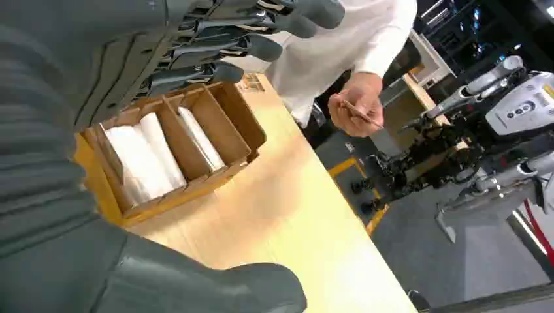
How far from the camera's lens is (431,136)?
5.531ft

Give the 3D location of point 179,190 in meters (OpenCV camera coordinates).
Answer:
(-0.103, 0.029, 0.278)

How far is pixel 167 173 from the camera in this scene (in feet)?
0.964

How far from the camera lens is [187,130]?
313 millimetres

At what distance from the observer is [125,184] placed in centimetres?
26.1

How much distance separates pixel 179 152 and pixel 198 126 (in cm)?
4.2

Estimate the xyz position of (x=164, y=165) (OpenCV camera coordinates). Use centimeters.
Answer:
(-12.6, 0.5, 29.5)

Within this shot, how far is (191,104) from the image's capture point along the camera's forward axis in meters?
0.330

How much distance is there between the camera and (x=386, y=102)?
7.584 ft

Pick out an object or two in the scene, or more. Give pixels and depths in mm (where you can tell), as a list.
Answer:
- box (228,113): 333 mm
- small card (362,115)

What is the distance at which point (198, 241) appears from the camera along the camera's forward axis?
0.349 metres

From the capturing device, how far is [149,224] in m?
0.322
